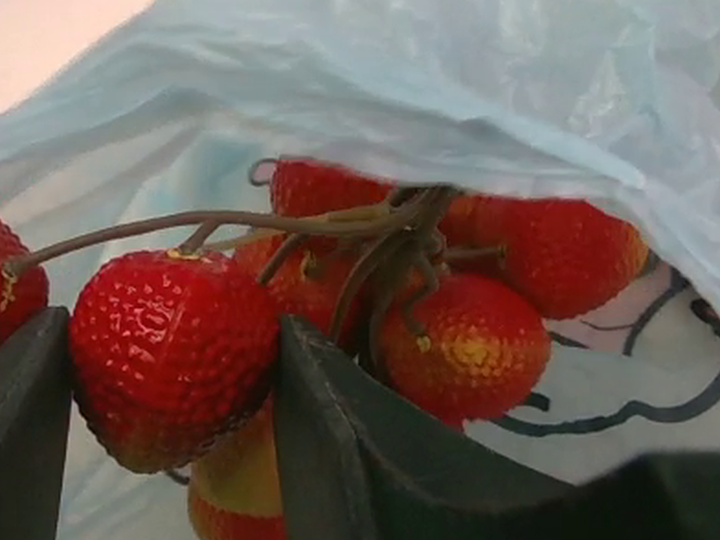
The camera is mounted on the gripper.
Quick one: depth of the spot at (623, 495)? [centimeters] about 3.9 cm
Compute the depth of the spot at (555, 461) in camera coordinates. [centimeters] about 30.0 cm
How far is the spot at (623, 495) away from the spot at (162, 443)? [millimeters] about 94 mm
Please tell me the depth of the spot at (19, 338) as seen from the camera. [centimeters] about 11.8 cm
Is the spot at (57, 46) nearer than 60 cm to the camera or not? yes
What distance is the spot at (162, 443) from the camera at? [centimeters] about 12.2 cm
